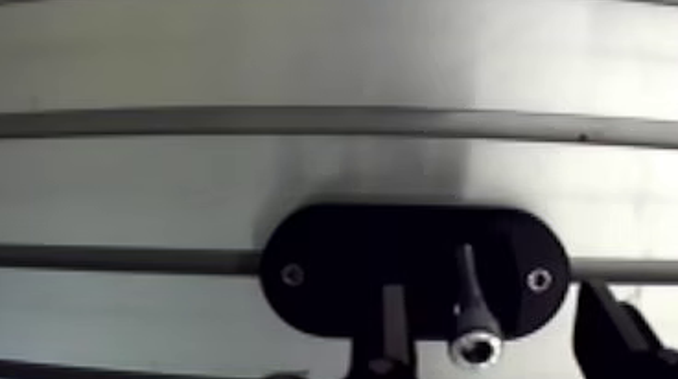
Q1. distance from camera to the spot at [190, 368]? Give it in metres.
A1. 0.255 m

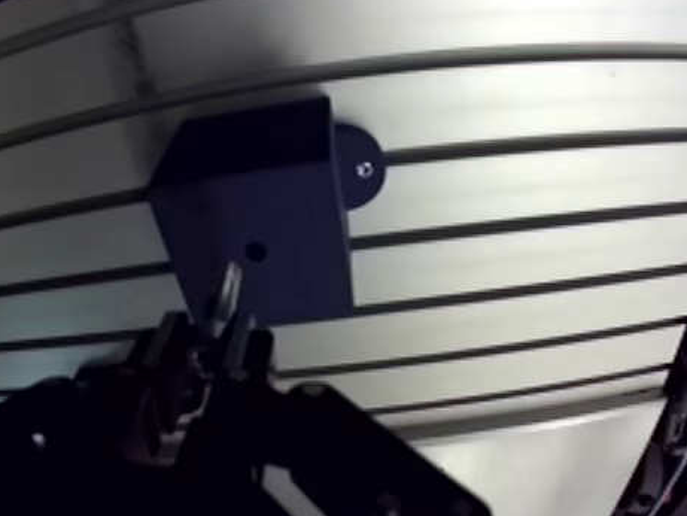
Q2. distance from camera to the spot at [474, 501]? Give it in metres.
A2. 0.094 m

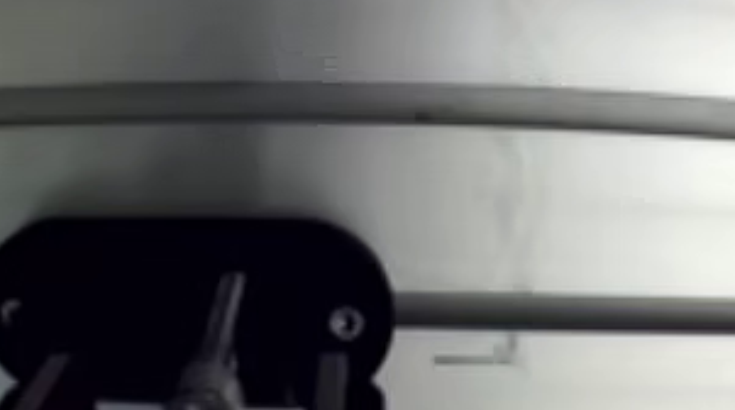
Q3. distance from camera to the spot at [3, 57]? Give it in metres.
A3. 0.216 m

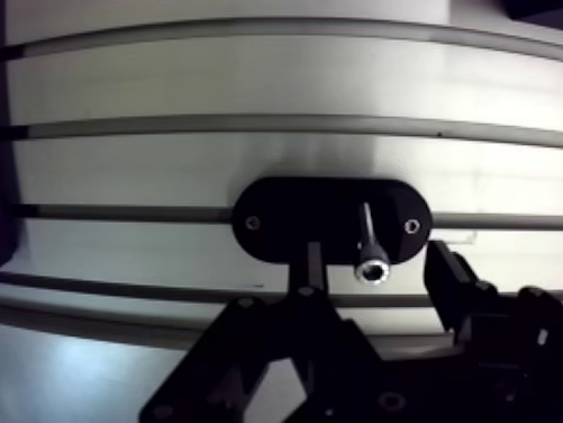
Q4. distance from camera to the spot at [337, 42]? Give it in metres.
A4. 0.202 m

